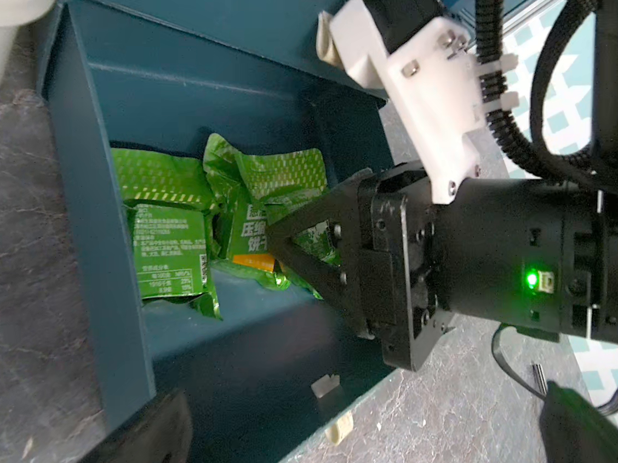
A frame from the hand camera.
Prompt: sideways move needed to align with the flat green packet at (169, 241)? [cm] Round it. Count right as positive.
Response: -9

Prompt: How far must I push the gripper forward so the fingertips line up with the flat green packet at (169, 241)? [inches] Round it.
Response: 4

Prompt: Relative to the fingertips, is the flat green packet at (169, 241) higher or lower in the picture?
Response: higher

